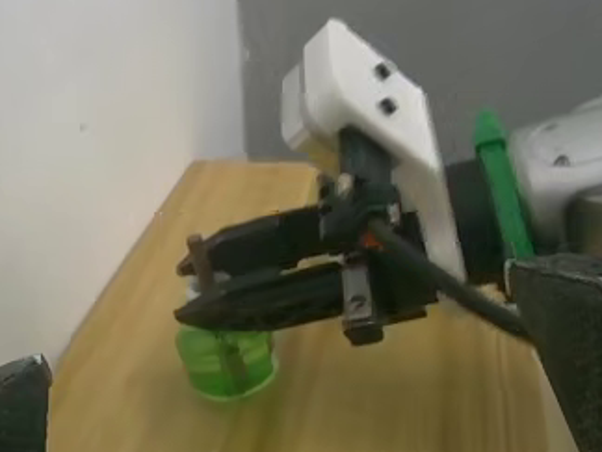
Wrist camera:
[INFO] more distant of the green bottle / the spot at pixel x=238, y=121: The spot at pixel x=238, y=121.
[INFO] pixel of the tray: Not visible.
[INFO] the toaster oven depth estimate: No toaster oven in this image.
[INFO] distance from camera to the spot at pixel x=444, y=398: 34cm.
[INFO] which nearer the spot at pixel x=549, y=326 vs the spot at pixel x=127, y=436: The spot at pixel x=549, y=326.
